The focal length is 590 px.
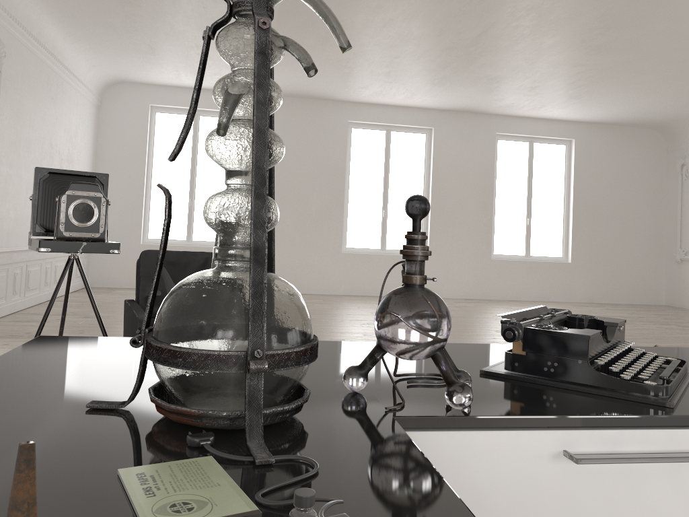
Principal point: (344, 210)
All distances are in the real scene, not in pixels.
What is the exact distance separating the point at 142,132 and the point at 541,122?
318 inches

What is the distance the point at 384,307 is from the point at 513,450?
0.27 m

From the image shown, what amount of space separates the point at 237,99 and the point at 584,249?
13.0 meters

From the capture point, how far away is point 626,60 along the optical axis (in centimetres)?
844

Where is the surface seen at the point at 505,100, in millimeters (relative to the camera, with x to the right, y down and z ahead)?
(3007, -2056, 11098)

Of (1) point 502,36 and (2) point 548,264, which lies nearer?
(1) point 502,36

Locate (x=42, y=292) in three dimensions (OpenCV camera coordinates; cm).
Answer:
(-425, 115, 836)

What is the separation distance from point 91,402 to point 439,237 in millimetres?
11512

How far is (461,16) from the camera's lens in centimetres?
708

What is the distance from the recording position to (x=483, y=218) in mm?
12247

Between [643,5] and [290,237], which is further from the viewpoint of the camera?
[290,237]

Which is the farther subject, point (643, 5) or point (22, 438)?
point (643, 5)

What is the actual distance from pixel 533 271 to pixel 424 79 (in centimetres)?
500

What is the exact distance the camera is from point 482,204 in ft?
40.2

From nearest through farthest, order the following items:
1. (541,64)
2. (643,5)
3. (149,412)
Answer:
(149,412)
(643,5)
(541,64)

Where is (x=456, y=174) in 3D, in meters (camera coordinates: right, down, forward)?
(2.29, -0.75, 12.18)

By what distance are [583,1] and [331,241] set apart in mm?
6603

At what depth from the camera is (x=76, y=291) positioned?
9.97 m

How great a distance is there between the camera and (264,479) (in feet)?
1.91

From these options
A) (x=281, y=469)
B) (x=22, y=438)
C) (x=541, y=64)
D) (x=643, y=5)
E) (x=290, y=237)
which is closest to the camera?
(x=281, y=469)

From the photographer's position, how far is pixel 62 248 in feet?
12.8

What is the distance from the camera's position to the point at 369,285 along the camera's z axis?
38.7ft

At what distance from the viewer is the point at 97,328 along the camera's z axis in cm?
654
